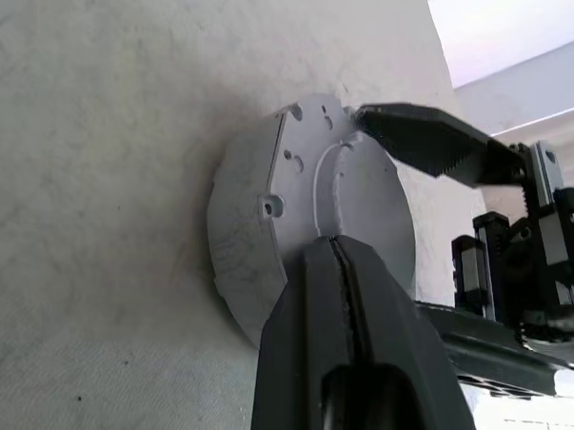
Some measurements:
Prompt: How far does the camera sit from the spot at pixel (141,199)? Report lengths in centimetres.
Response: 10.5

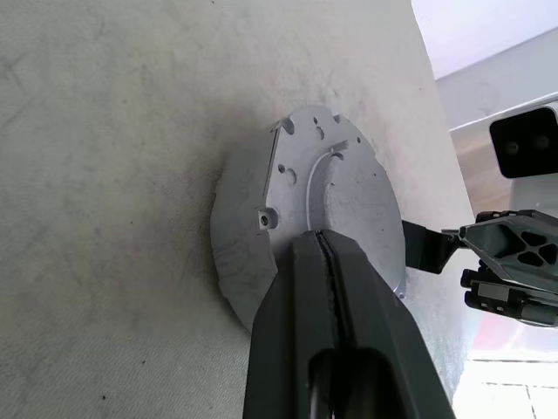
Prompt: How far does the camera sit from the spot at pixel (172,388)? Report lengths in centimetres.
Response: 9.8

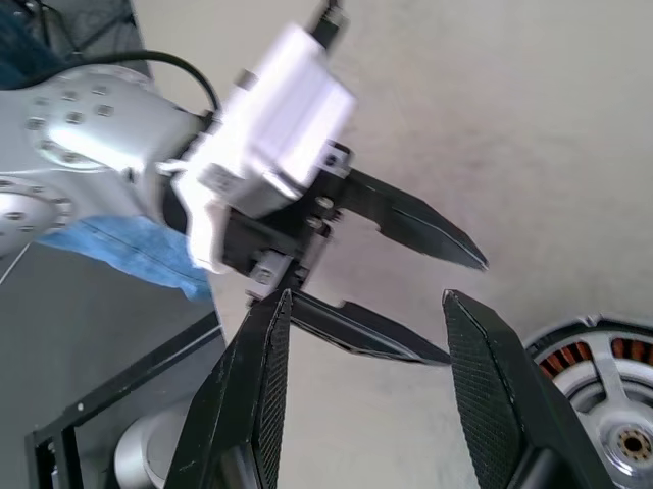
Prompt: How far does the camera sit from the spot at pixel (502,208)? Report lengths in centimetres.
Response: 21.4

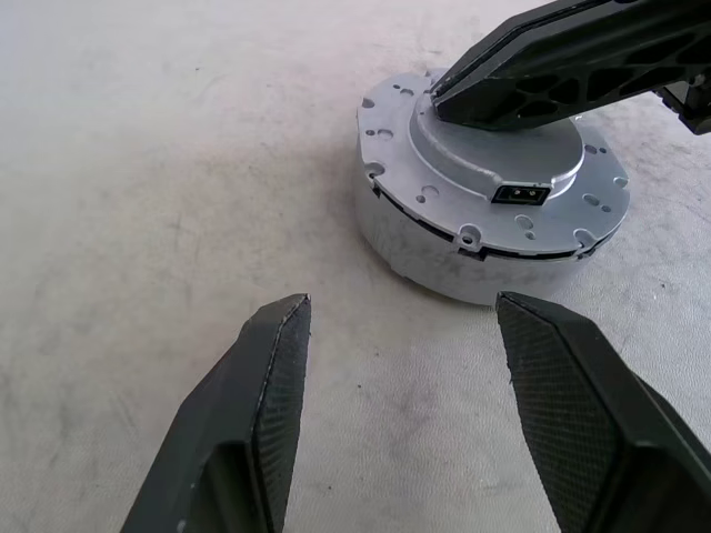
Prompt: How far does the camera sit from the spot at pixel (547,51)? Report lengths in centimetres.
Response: 10.5

